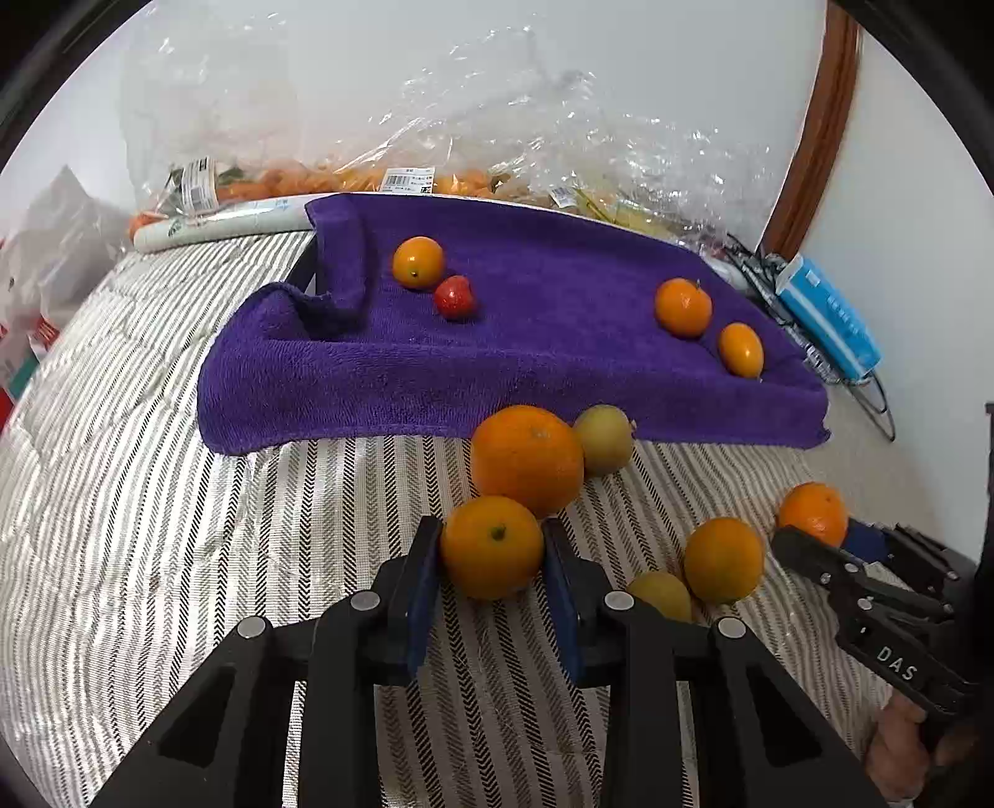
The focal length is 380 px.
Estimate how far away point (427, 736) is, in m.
0.08
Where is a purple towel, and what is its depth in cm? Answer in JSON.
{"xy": [564, 335], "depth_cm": 21.3}
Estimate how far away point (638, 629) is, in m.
0.07
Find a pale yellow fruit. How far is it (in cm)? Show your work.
Location: (602, 430)
Opposite edges: (596, 404), (616, 471)
Size in pixels = √((616 - 596)² + (471 - 404)²) = 70 px
True size ≈ 2.8 cm
Depth = focal length · true size / size in pixels = 380 · 2.8 / 70 = 15.2 cm
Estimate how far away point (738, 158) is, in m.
0.39
